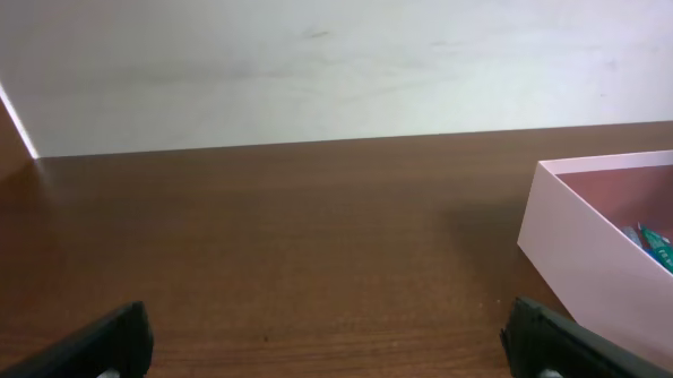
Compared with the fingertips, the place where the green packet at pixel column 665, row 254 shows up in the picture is higher.
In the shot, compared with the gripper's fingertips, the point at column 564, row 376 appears lower.
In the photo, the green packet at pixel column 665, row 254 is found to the right of the gripper.
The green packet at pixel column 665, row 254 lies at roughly 31.9cm from the camera.
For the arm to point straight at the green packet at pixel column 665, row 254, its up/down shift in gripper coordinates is 12.0cm down.
